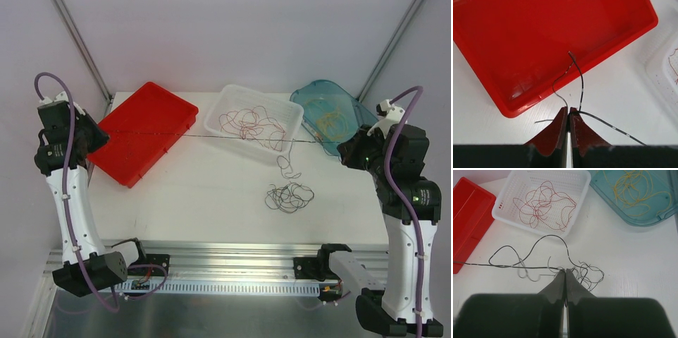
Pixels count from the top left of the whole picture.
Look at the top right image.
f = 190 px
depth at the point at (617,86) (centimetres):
51.4
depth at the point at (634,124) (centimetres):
52.9
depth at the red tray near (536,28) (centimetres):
44.1
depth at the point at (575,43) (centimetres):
47.1
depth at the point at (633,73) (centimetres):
53.2
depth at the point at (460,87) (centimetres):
39.0
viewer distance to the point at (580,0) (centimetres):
48.1
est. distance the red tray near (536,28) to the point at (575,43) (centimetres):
10.1
